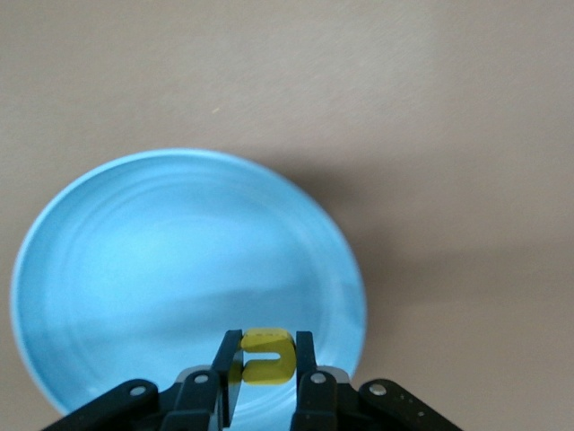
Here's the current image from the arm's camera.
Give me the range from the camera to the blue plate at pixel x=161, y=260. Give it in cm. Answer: 20.8 centimetres
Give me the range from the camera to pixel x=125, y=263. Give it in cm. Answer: 20.8 centimetres
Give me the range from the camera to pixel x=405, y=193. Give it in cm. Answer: 20.6 centimetres
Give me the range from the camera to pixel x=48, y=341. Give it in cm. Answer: 20.8 centimetres
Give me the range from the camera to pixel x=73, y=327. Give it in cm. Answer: 21.3 centimetres
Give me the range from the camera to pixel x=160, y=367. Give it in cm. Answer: 22.3 centimetres
